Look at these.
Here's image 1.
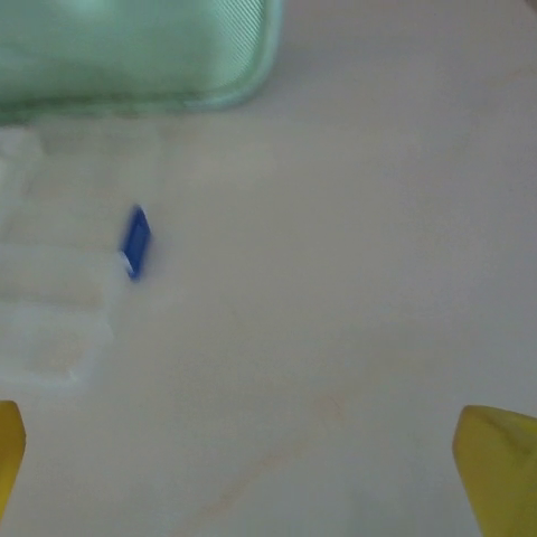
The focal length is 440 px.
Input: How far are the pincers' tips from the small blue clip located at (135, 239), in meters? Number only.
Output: 0.10
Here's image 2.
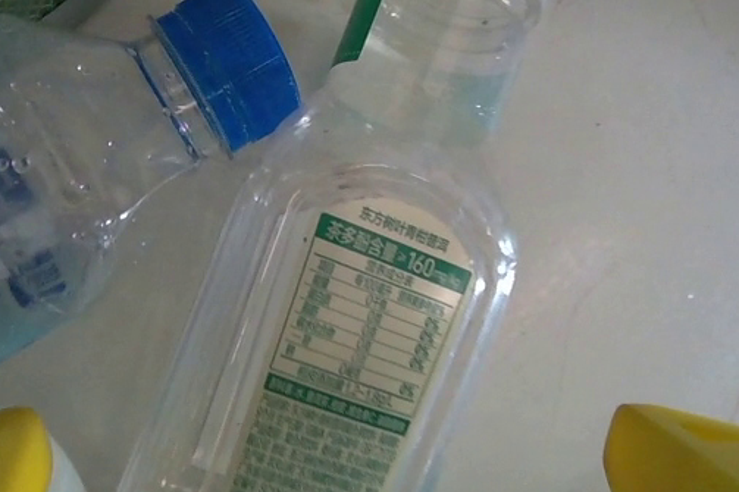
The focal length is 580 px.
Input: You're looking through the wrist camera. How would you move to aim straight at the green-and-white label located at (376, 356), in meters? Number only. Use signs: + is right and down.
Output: 0.01, -0.01
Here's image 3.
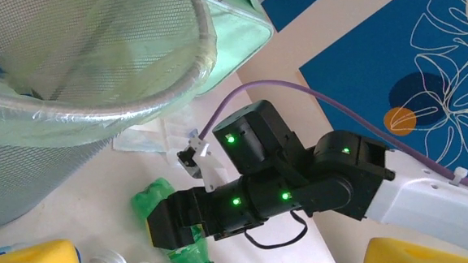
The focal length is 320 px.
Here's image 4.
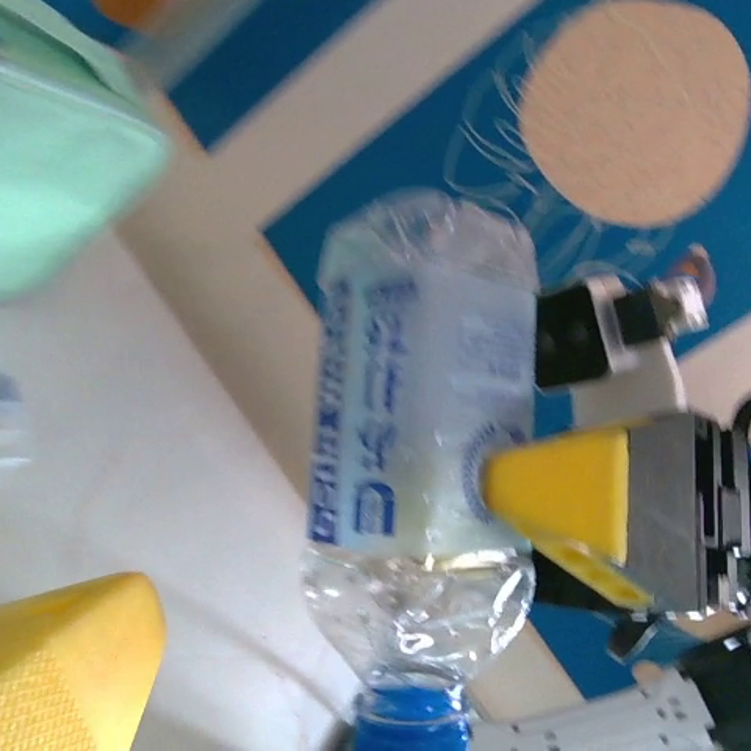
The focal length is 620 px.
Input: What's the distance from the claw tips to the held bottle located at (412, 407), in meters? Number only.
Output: 0.07
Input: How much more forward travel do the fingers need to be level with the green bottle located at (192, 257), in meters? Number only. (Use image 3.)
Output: 0.25
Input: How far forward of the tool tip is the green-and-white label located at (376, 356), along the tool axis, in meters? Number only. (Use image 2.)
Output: 0.01
